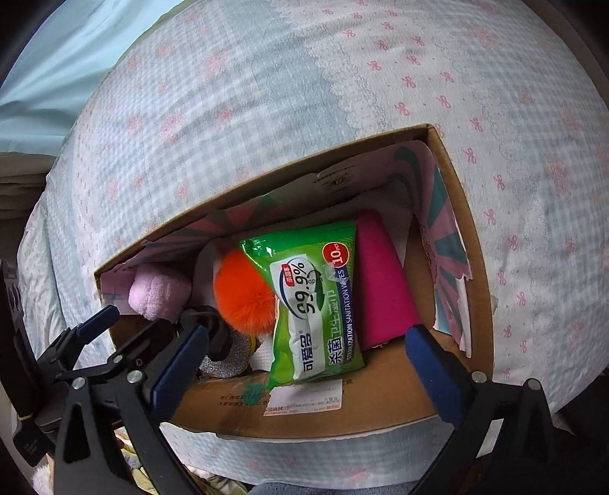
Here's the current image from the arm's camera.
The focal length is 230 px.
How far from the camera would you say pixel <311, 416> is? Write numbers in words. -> Fourteen centimetres.
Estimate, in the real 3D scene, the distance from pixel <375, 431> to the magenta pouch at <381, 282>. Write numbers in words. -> Ten centimetres.
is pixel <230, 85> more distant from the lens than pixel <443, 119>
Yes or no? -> Yes.
